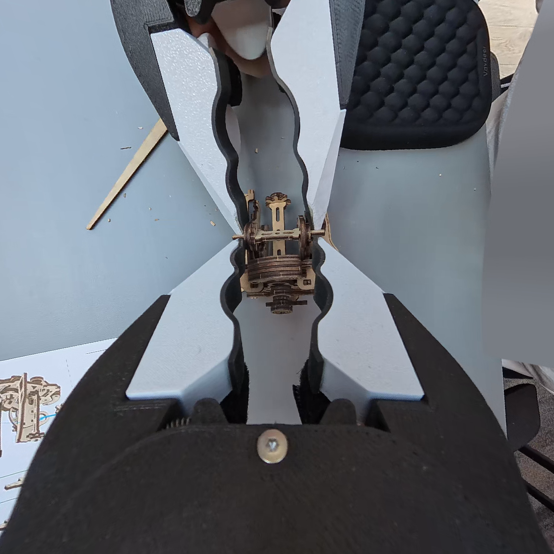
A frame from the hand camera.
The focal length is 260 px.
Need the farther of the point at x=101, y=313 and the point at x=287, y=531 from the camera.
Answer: the point at x=101, y=313
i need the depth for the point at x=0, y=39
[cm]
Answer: 15.2 centimetres
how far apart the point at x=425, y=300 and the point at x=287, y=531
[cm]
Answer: 24.6 centimetres
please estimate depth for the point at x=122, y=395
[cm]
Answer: 6.5 centimetres
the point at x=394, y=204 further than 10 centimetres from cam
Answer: yes
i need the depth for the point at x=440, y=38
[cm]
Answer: 20.4 centimetres
